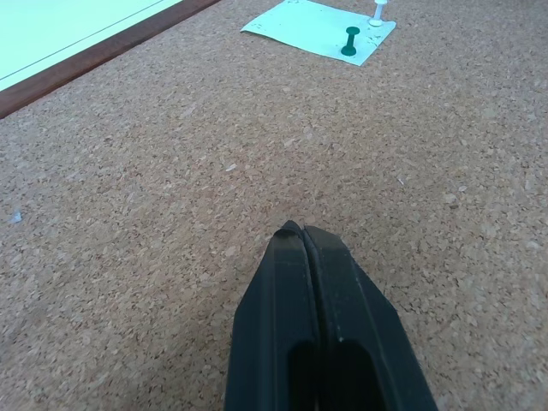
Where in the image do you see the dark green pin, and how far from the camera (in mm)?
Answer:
(350,41), 170 millimetres
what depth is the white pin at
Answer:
187 millimetres
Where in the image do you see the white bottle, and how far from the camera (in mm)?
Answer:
not in the image
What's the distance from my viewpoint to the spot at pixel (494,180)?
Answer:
118 millimetres
